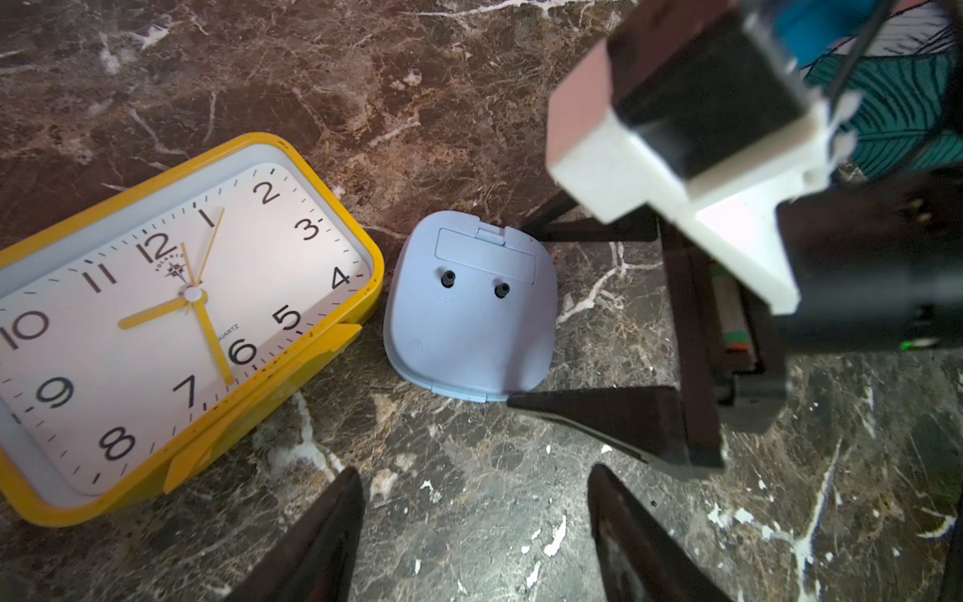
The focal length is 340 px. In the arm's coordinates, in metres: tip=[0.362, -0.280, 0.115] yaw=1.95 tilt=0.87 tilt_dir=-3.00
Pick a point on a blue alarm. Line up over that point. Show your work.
Blue alarm: at (469, 307)
Going straight down, the gripper lands at: (422, 458)
Gap right in the image ≈ 0.015 m
Gap up in the image ≈ 0.069 m
Image right, in the arm's axes = (cos(yaw), sin(yaw)) = (cos(1.95), sin(1.95)) = (-0.370, 0.929)
Image up, in the arm's axes = (-sin(yaw), cos(yaw)) = (-0.929, -0.370)
Move = gap right × image right + gap up × image up = 0.015 × (-0.370, 0.929) + 0.069 × (-0.929, -0.370) = (-0.070, -0.012) m
New position = tip + move = (0.362, -0.280) + (-0.070, -0.012) = (0.292, -0.292) m
Distance to move = √((-0.070)² + (-0.012)²) = 0.071 m
Already lined up (within 0.02 m)? 0.071 ≥ 0.02, so no
